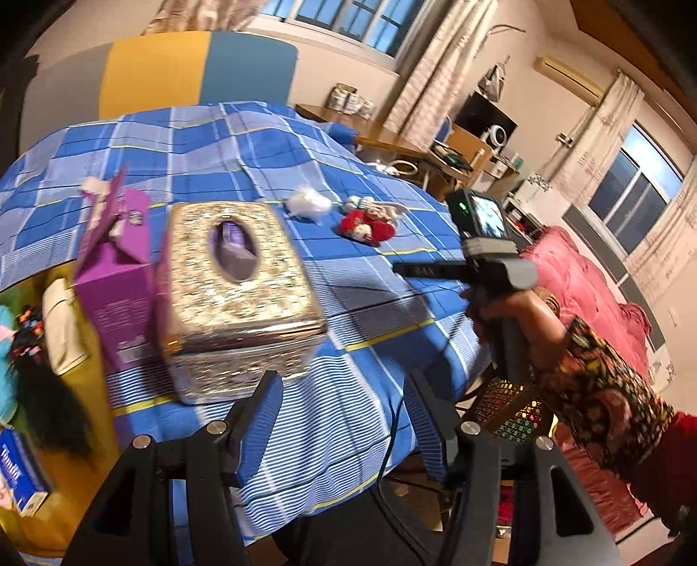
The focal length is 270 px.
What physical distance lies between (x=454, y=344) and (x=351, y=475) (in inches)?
9.76

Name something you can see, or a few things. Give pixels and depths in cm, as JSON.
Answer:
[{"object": "red plush toy", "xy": [366, 227], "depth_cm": 45.3}, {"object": "glittery gold tissue box", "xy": [240, 296], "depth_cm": 16.8}, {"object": "blue checked sheet", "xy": [244, 144], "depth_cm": 54.9}, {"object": "small white fluffy toy", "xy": [307, 203], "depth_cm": 42.3}, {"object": "open purple carton", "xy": [116, 279], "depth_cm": 12.6}]

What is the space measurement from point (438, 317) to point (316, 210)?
264 millimetres

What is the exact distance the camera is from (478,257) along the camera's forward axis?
0.233 metres

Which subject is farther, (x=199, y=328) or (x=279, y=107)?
(x=279, y=107)

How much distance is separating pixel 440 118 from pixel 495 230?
1.678 metres

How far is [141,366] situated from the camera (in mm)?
194

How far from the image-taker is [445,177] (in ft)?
6.174

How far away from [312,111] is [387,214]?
3.163ft

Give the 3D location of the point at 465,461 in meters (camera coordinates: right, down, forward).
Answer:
(0.037, 0.047, 0.064)

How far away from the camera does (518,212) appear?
2144mm

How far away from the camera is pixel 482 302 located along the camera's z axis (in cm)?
24.8

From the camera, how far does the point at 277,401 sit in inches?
4.22

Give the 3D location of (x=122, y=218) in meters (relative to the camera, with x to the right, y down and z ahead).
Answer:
(-0.155, -0.061, 0.134)

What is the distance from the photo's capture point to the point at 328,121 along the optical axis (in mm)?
973

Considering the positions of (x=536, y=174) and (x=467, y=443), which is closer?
(x=467, y=443)

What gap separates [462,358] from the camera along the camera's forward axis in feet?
1.209

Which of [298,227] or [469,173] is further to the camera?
[469,173]
